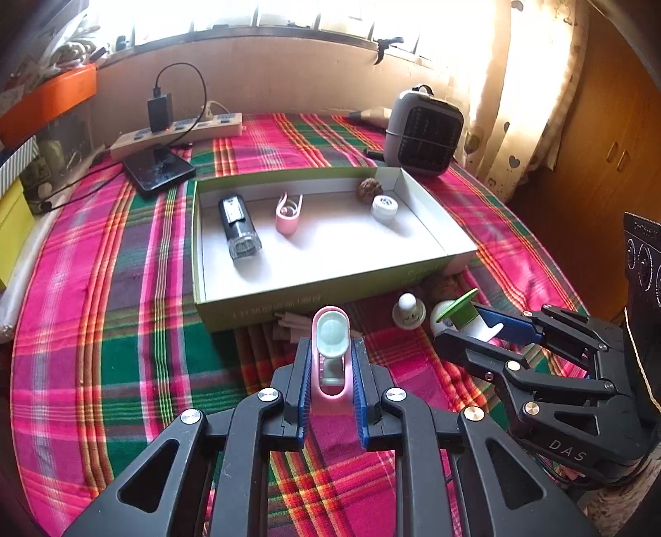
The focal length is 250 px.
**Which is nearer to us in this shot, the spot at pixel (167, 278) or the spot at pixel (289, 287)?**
the spot at pixel (289, 287)

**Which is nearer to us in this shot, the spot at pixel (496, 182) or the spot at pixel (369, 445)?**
the spot at pixel (369, 445)

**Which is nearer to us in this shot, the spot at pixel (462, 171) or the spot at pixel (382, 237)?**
the spot at pixel (382, 237)

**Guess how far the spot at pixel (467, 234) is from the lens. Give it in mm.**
290 millimeters

